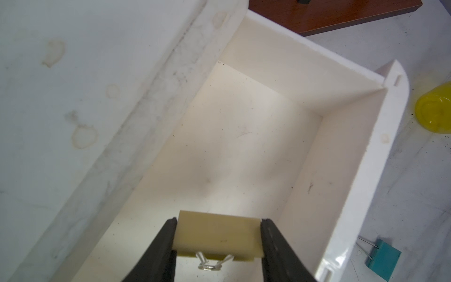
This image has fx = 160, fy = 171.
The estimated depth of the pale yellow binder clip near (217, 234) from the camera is 8.3 centimeters.
